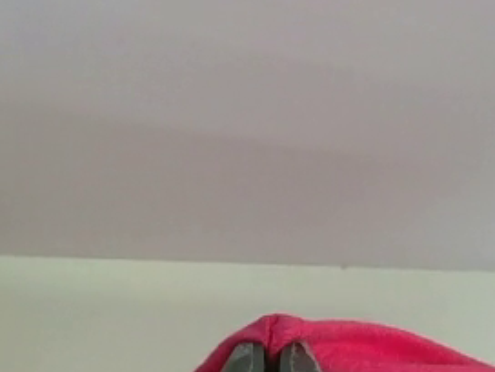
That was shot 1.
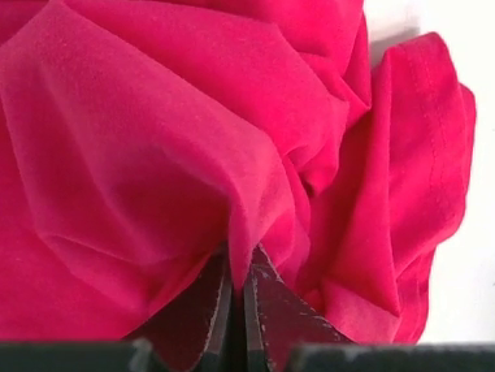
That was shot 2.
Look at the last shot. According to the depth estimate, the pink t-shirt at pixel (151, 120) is 0.140 m from the camera.
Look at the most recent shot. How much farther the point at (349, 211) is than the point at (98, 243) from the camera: 0.081 m.
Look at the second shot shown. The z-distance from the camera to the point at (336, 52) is 0.220 m.
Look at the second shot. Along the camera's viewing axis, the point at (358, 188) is 0.240 m out.
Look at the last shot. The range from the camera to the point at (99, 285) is 0.169 m.
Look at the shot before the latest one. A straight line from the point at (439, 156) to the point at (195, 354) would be 0.308 m long.
